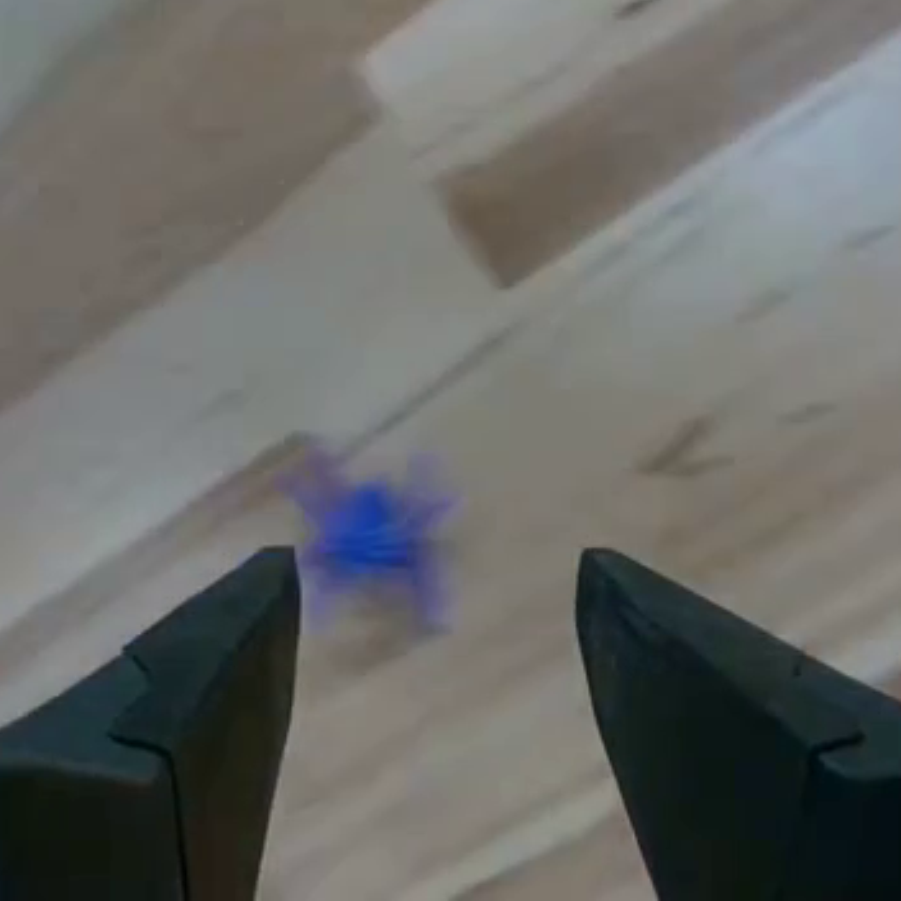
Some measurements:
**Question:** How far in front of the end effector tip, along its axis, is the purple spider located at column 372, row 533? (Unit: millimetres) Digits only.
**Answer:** 36

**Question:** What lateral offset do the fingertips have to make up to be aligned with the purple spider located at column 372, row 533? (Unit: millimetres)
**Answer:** 10 left

